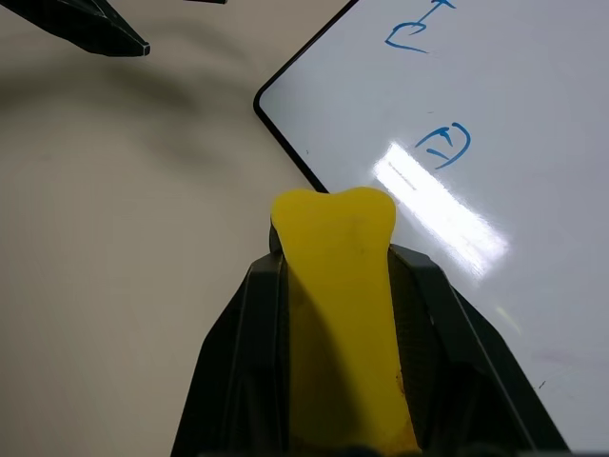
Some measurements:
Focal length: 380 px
Question: I want the one farther from the camera, point (485, 169) or the eraser @ (343, 315).
Answer: point (485, 169)

Question: What is the depth value of point (263, 301)? A rough figure will do.
Answer: approximately 3 in

Question: How far does point (306, 172) lie from the point of view of this shot? A rough figure will do.
Answer: approximately 8 in

